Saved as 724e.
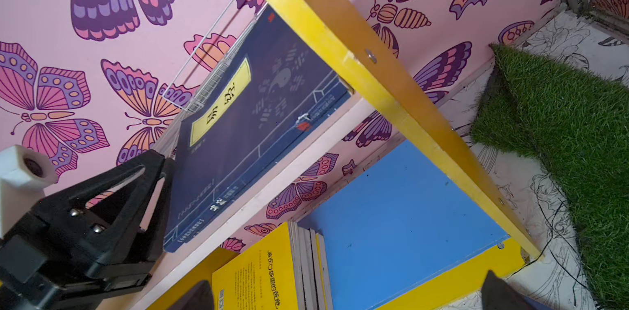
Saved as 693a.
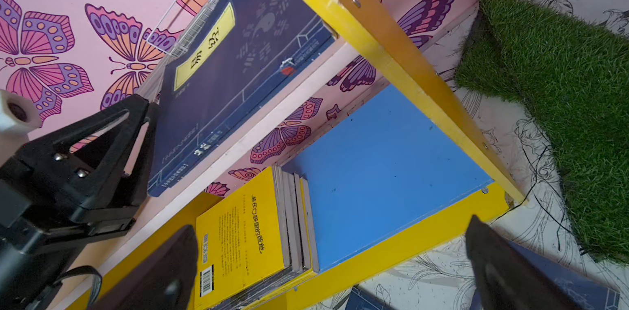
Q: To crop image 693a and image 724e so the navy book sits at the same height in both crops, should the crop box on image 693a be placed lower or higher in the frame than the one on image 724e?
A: higher
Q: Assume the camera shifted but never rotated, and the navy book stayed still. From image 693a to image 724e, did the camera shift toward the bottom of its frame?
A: no
